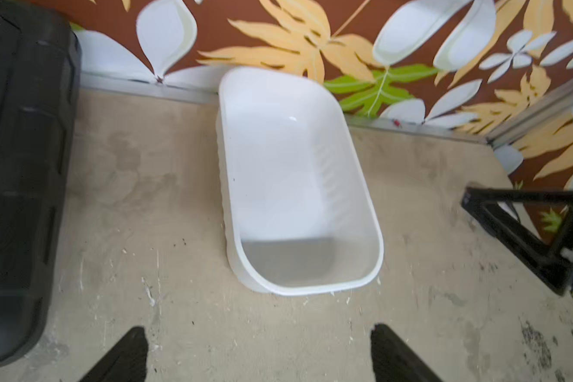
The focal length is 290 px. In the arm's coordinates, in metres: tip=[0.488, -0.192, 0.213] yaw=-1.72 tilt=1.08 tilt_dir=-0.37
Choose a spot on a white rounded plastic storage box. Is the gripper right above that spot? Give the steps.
White rounded plastic storage box: at (299, 213)
Where the gripper would land: (178, 362)
Error right in the image ≈ 0.125 m
Error up in the image ≈ 0.151 m
Image right, in the arm's axes = (cos(yaw), sin(yaw)) = (cos(-1.72), sin(-1.72)) = (-0.149, -0.989)
Image up, in the arm's axes = (-sin(yaw), cos(yaw)) = (0.989, -0.149)
Move = error right × image right + error up × image up = 0.125 × (-0.149, -0.989) + 0.151 × (0.989, -0.149) = (0.131, -0.146) m
New position = tip + move = (0.488, -0.192) + (0.131, -0.146) = (0.619, -0.338) m
Length of the move = √(0.131² + (-0.146)²) = 0.196 m
Lined up (within 0.02 m)? 0.196 ≥ 0.02, so no
